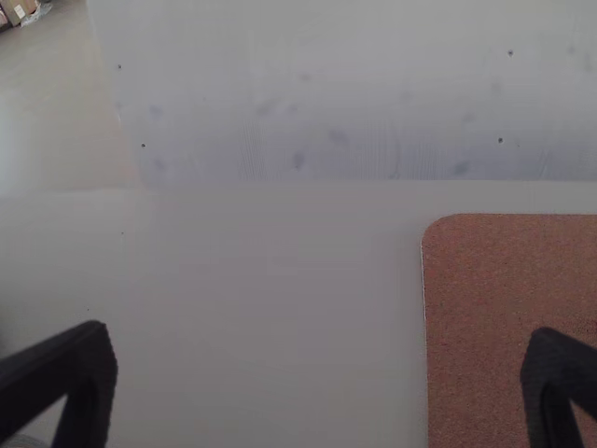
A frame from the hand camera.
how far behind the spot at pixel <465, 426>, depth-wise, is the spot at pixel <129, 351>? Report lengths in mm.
62 mm.
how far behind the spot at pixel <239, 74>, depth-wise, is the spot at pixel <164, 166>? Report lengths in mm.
135 mm.
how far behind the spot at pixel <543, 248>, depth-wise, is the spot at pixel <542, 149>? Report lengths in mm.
359 mm.
